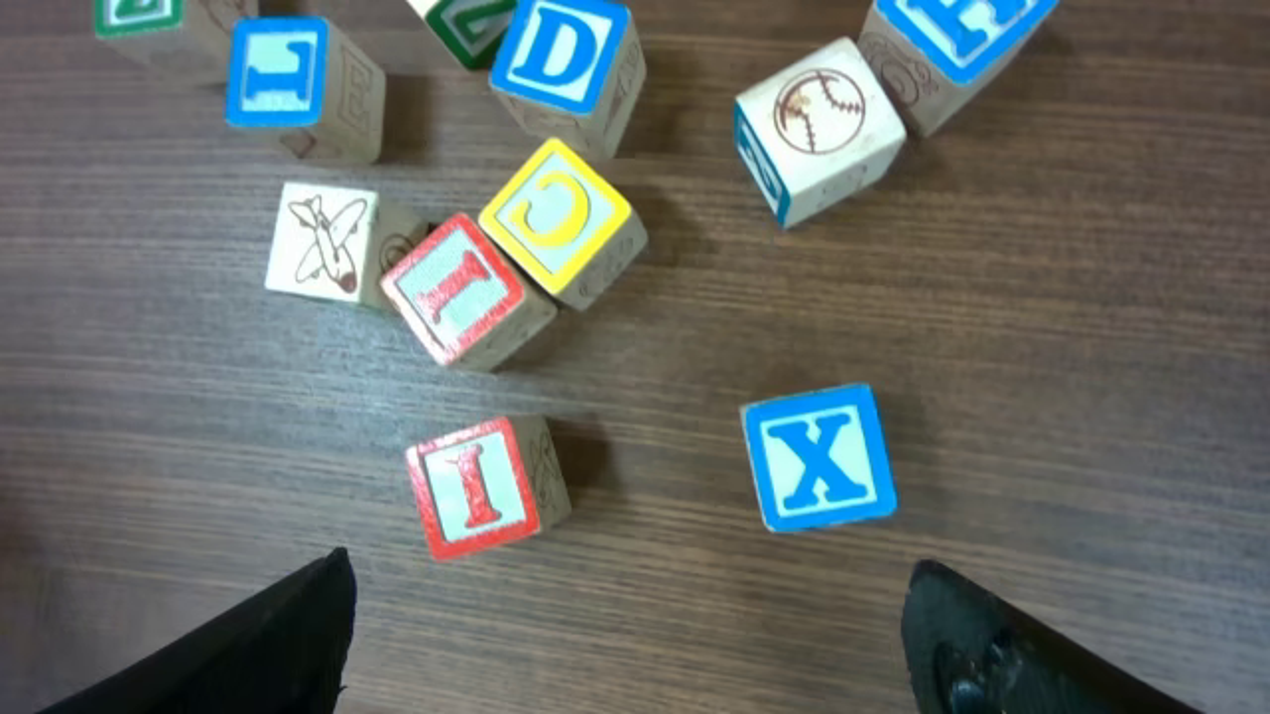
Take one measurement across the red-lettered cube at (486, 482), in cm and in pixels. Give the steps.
Actual span ≈ 2.9 cm
Edge pixels: (471, 428), (504, 542)
Span in the image = √((504 − 471)² + (542 − 428)²) = 119 px
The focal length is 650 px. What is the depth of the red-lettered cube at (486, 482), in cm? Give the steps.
Distance = focal length × actual span ÷ span in the image = 650 × 2.9 ÷ 119 = 15.8 cm
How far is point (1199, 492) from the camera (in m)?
0.158
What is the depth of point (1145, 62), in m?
0.166
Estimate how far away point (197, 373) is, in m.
0.206
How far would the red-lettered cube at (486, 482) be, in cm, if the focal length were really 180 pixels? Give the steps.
Distance = focal length × actual span ÷ span in the image = 180 × 2.9 ÷ 119 = 4.4 cm
